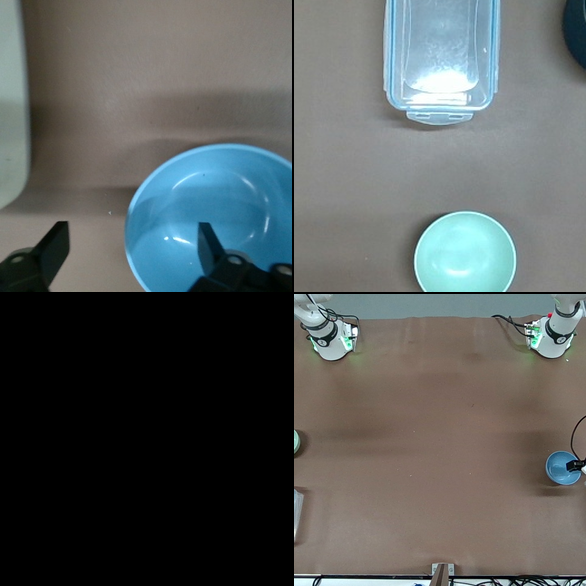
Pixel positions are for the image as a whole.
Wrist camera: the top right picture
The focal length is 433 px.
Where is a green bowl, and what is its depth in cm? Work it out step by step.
Location: (465, 262)
Endpoints: (413, 261), (516, 261)
Size in pixels = 516 − 413 = 103 px
True size ≈ 13.8 cm
Distance = focal length × true size ÷ size in pixels = 433 × 13.8 ÷ 103 = 58.0 cm
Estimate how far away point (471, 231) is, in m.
0.603
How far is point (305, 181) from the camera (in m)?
0.614
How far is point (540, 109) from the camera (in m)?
0.600
